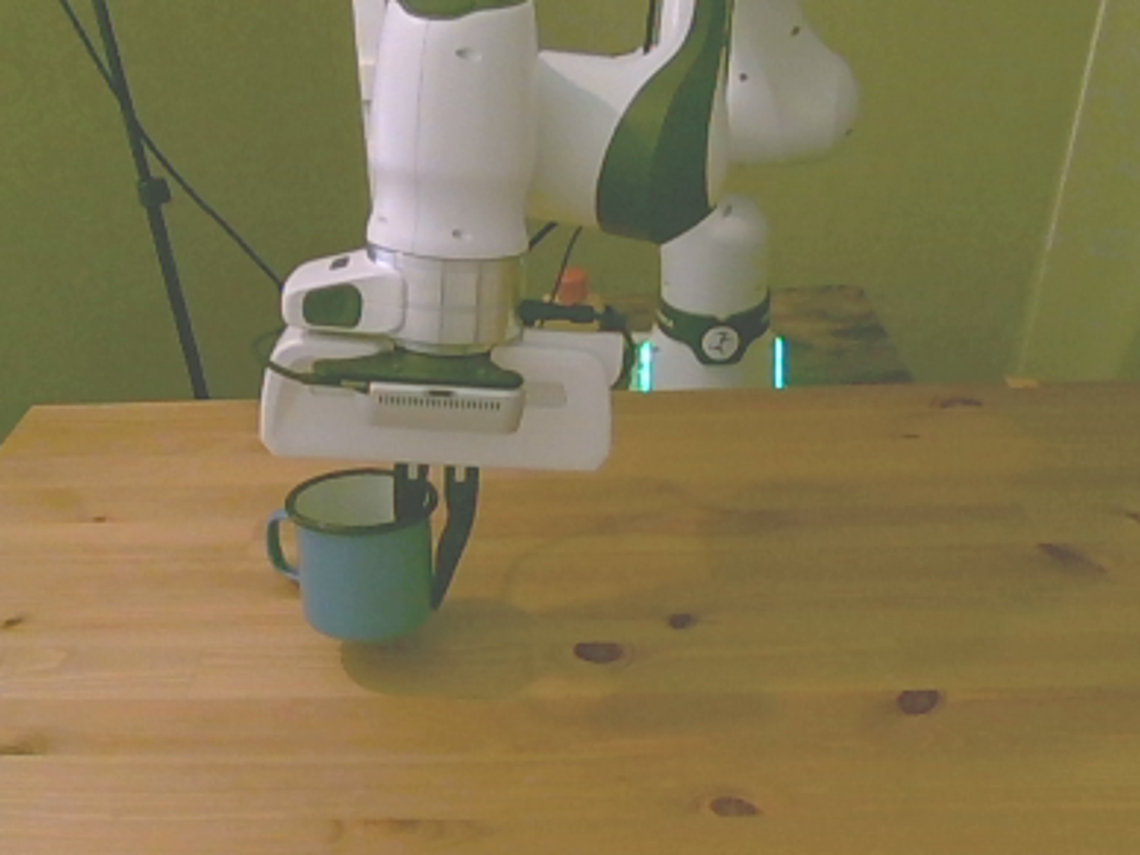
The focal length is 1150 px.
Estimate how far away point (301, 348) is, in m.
0.618
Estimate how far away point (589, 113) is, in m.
0.620
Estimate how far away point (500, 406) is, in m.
0.648
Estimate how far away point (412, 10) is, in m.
0.556
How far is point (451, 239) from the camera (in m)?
0.584
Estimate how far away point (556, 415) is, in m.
0.652
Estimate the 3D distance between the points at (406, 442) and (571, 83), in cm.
21.7
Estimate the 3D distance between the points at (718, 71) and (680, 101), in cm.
4.3
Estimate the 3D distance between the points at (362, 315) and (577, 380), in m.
0.125
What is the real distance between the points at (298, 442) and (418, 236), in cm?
14.1
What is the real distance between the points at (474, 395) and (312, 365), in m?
0.090
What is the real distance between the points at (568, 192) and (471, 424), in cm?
14.0
